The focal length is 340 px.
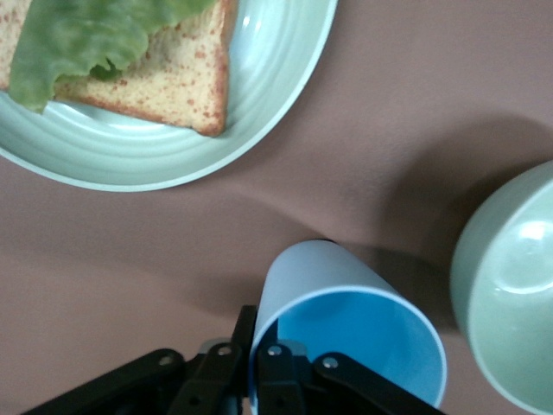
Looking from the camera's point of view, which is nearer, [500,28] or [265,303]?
[265,303]

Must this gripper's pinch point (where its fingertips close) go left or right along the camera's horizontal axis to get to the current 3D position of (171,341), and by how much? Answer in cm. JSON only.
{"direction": "left", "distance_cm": 5.9}

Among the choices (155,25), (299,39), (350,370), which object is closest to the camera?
(350,370)

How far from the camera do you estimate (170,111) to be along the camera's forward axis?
0.503 ft

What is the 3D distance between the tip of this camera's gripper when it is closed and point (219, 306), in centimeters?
5.1

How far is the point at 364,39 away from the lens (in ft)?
0.554

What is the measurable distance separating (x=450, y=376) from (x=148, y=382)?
20.6 centimetres

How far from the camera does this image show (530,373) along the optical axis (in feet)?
0.574

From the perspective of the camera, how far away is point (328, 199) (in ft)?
0.624

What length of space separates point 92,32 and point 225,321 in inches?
6.49

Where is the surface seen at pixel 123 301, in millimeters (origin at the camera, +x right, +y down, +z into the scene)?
(-96, 56, 205)

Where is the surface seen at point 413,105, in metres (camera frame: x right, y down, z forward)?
(0.071, -0.056, 0.178)

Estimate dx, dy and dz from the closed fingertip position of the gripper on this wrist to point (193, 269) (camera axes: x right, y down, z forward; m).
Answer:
(-0.041, -0.028, 0.036)

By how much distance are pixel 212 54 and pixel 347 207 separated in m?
0.106

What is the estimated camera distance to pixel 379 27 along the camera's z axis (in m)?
0.168

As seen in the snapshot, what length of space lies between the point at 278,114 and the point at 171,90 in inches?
1.95

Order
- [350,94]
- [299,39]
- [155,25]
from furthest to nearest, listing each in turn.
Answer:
[350,94] → [299,39] → [155,25]

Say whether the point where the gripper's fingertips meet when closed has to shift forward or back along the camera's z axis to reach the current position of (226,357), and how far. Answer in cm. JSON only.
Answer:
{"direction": "back", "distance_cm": 5.0}

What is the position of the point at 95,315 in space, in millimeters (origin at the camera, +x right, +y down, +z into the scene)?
(-115, 65, 208)

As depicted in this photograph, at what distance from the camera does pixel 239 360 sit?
114mm

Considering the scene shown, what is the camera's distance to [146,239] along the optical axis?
7.69 inches

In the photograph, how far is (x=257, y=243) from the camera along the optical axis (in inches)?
7.73

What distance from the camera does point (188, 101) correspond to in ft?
0.499

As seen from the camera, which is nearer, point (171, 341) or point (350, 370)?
point (350, 370)

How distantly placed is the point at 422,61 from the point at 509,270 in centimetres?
12.5

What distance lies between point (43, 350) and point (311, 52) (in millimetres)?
240

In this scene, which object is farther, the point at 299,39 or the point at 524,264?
the point at 524,264
